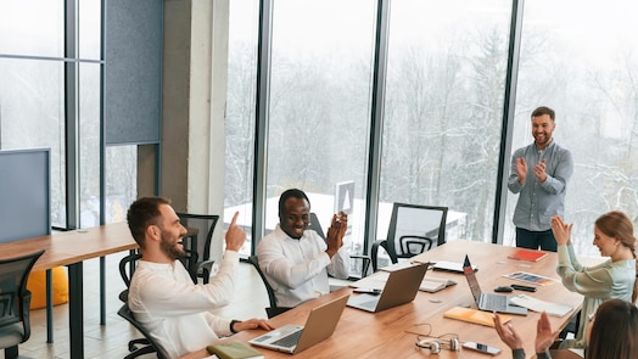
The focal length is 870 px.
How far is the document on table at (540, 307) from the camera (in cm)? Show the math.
Opposite edges: (510, 298), (568, 313)
True size ≈ 33.1 cm
Apparent size = sqrt((568 - 510)^2 + (313 - 298)^2) = 60 px
Distance from the camera = focal length * true size / apparent size = 870 * 33.1 / 60 = 479.9 cm
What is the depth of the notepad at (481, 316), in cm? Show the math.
Opposite edges: (446, 311), (504, 322)
True size ≈ 30.9 cm
Apparent size = sqrt((504 - 446)^2 + (322 - 311)^2) = 59 px
Distance from the camera = focal length * true size / apparent size = 870 * 30.9 / 59 = 455.6 cm
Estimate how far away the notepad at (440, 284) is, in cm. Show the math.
Opposite edges: (422, 280), (456, 284)
True size ≈ 20.4 cm
Apparent size = sqrt((456 - 422)^2 + (284 - 280)^2) = 34 px
Distance from the camera = focal length * true size / apparent size = 870 * 20.4 / 34 = 522.0 cm
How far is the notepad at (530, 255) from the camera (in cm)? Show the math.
Opposite edges: (511, 253), (544, 257)
True size ≈ 23.8 cm
Apparent size = sqrt((544 - 511)^2 + (257 - 253)^2) = 33 px
Distance from the camera = focal length * true size / apparent size = 870 * 23.8 / 33 = 627.5 cm
